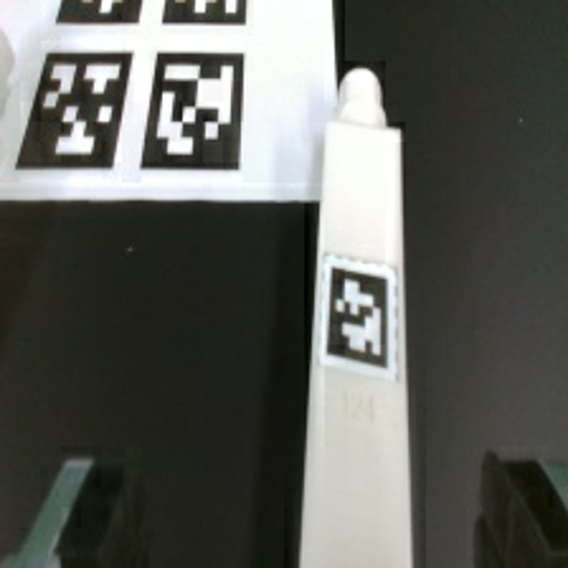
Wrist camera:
Prompt: How far from the camera would you say the flat-lying desk leg at pixel (356,330) is?
Response: 135 mm

Prompt: how far the marker board at pixel (140,102) from the flat-lying desk leg at pixel (356,330)
Response: 141 mm

Prompt: So how far away from us is the marker board at pixel (140,102) in this picture?
Response: 211 mm

Prompt: Camera-to-spot at (226,531) range?
Response: 142 mm

Prompt: Depth check: is the spot at (406,95) in front of the spot at (270,384) from the camera's point of view? (Y/N)
Response: N

